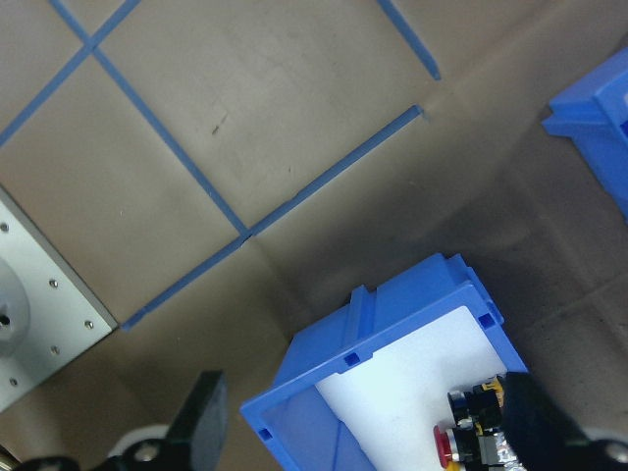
Operator: Need the farther of pixel 519,180 and the button box at 392,333 from the camera.
Robot: Pixel 519,180, by depth.
Operator: I'd like the distance from the camera to pixel 301,349.
Robot: Maybe 425 mm.
Operator: Depth check: is pixel 161,452 in front of pixel 68,137 from the camera's point of view?
Robot: yes
Operator: the depth at pixel 563,233?
Robot: About 420 mm from the camera.
Operator: Could you tell me how far apart the button box at 392,333 and pixel 13,205 really are?
Robot: Looks like 433 mm.
